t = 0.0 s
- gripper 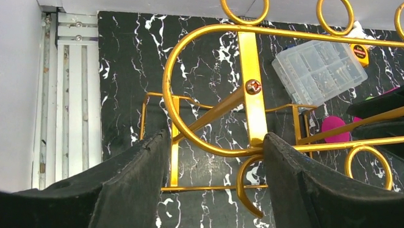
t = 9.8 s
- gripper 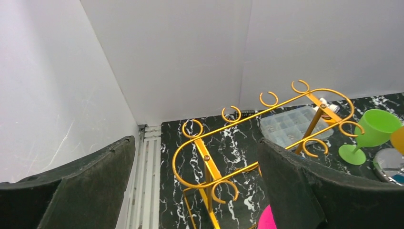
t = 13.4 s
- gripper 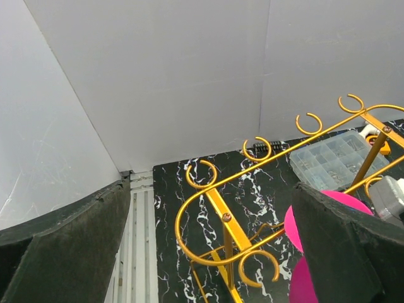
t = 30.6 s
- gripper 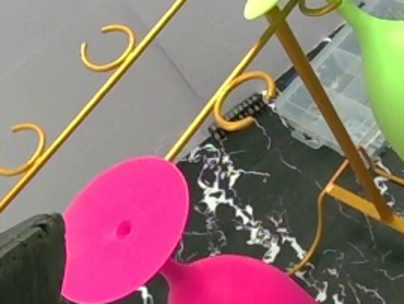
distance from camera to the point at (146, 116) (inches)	30.6
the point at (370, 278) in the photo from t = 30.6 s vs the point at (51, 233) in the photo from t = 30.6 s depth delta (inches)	17.5
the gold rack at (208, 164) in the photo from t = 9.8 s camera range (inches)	12.0
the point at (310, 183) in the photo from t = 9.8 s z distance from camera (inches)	3.2
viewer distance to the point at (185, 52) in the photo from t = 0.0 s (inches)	20.8
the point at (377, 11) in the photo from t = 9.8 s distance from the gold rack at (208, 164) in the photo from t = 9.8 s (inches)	26.6
